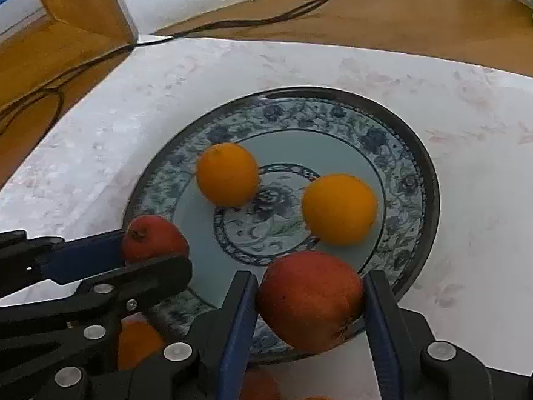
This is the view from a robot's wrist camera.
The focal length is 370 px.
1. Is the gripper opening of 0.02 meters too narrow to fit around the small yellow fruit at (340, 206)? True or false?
True.
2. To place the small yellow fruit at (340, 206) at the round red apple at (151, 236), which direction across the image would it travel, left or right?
left
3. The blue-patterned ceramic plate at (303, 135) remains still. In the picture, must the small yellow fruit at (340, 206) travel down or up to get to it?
up
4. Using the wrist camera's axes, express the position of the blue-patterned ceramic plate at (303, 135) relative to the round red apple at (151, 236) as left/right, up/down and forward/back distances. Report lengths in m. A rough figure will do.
right 0.07, up 0.05 and forward 0.08
